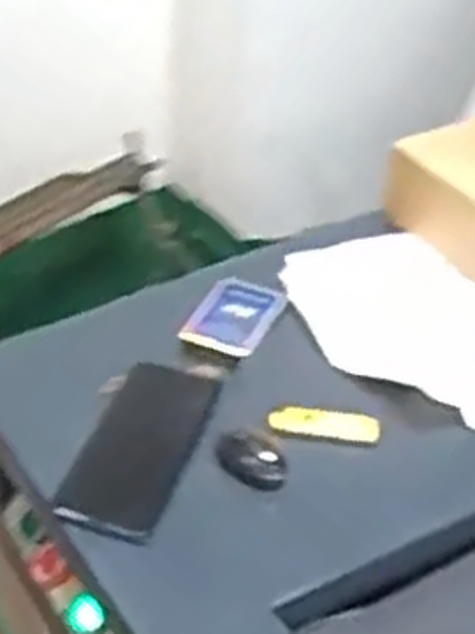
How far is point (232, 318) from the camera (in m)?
0.949
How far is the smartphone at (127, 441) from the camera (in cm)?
86.2
